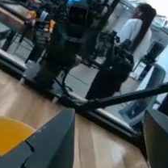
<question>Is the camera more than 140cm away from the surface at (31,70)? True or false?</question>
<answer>false</answer>
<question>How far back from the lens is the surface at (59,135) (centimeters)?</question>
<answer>7.9cm</answer>
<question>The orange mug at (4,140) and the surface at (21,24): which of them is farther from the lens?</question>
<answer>the surface at (21,24)</answer>
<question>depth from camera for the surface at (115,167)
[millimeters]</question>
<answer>625mm</answer>
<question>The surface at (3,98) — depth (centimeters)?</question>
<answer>60.9cm</answer>
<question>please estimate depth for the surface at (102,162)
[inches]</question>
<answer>24.1in</answer>
